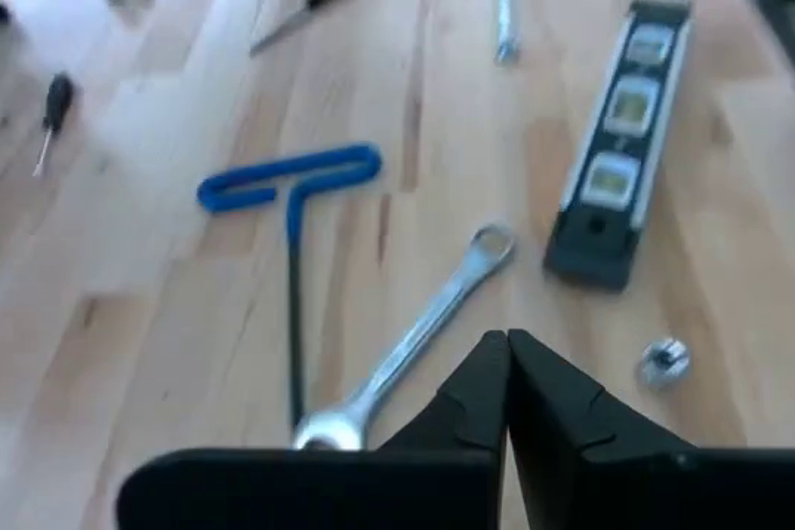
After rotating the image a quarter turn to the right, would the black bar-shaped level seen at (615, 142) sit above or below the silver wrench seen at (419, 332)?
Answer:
Below
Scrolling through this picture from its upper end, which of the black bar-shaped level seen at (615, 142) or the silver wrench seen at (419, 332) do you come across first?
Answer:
The black bar-shaped level
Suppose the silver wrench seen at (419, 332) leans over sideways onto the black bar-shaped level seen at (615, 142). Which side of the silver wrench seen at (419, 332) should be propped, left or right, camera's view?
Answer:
Right
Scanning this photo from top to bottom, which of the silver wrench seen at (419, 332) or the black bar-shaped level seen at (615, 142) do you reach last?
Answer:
The silver wrench
